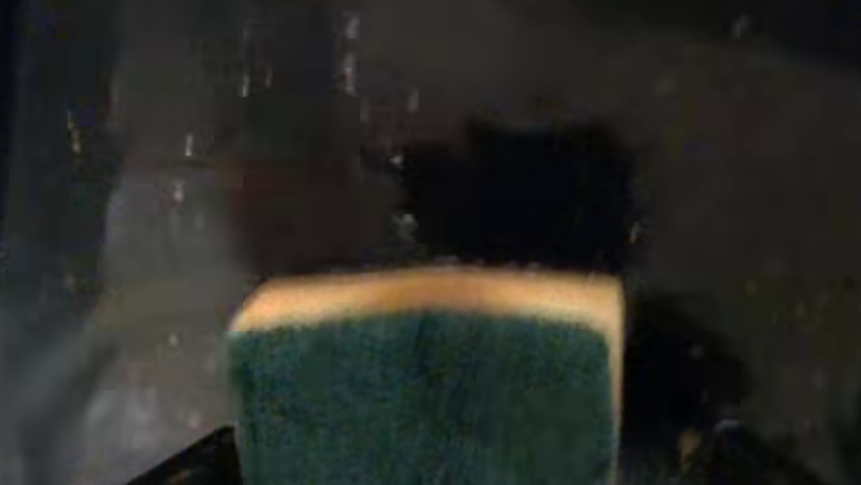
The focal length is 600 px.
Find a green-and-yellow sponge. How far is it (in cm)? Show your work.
Pixel: (423, 416)
Edges: (238, 422), (620, 422)
Size in the image = 620 − 238 = 382 px
Actual size ≈ 5.1 cm
Depth = focal length × actual size ÷ size in the image = 600 × 5.1 ÷ 382 = 8.0 cm
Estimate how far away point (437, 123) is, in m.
0.10
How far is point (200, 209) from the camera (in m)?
0.10
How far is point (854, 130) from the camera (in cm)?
9.6
